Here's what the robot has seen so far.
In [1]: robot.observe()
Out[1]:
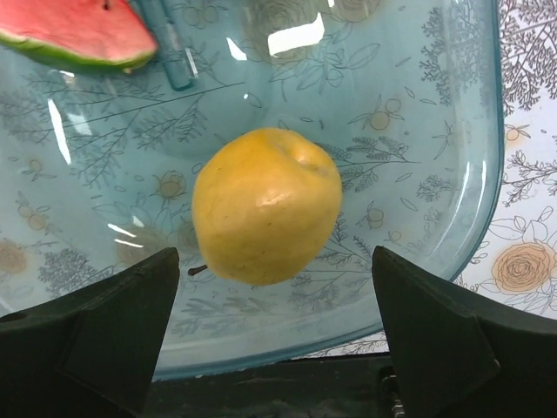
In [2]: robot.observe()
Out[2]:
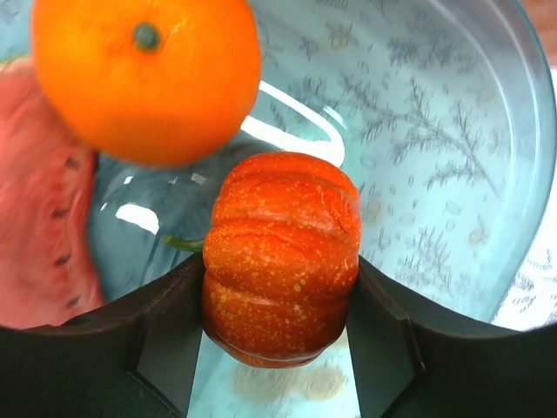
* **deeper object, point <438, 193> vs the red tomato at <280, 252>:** point <438, 193>
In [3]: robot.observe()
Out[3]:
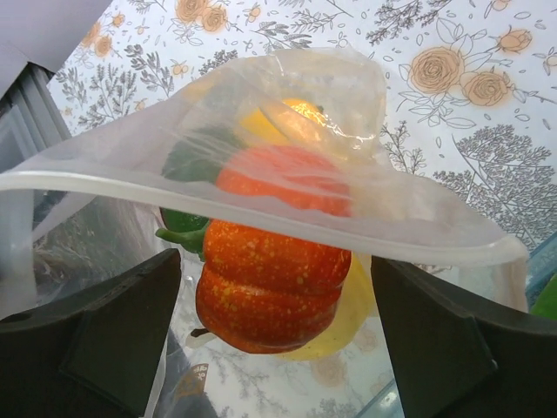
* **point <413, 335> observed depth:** 0.102 meters
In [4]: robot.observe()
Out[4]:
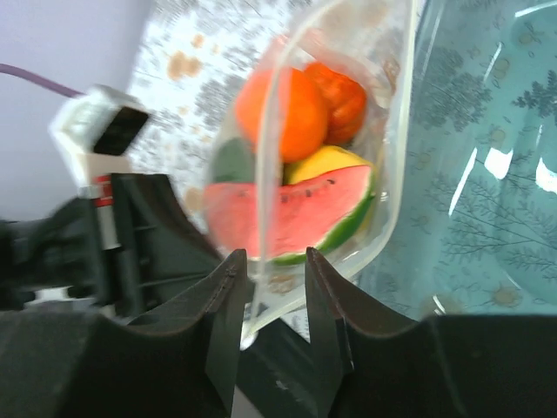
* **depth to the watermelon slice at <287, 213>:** 0.256 meters
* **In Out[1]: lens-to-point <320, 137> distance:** 0.204 meters
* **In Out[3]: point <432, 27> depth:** 0.276 meters
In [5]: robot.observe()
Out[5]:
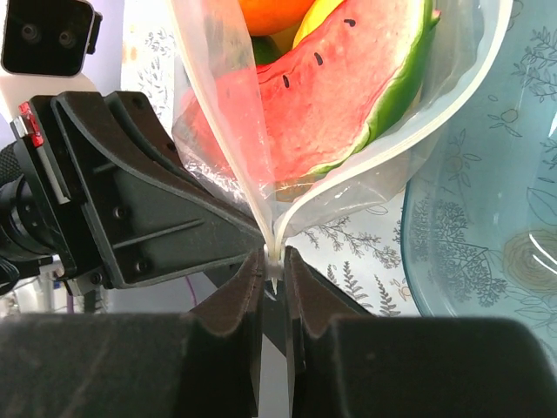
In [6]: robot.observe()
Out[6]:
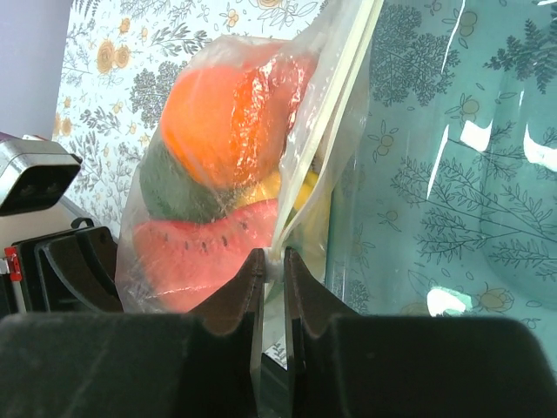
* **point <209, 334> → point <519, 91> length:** 0.260 meters
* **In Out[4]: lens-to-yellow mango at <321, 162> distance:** 0.266 meters
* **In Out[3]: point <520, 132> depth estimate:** 0.242 meters
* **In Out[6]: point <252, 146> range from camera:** 0.192 meters
